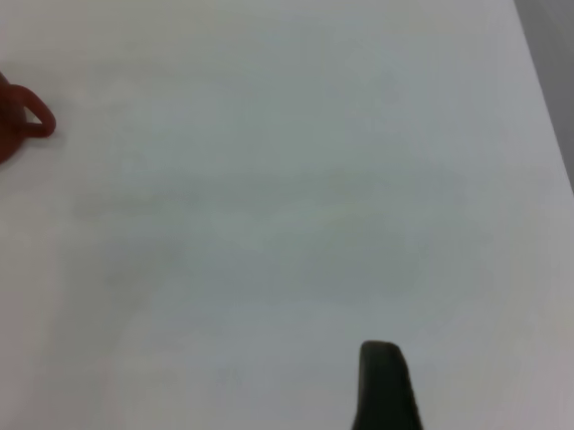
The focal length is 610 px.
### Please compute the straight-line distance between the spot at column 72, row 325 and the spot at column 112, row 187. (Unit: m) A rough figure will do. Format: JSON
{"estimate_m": 0.13}

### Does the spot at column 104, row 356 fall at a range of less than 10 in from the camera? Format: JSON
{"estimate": false}

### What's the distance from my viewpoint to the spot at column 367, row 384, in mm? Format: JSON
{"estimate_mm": 106}

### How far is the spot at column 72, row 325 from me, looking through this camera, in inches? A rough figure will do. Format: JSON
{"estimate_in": 20}

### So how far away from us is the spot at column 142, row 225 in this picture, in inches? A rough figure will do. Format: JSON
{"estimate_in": 21}

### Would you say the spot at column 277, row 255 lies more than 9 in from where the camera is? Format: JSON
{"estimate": true}

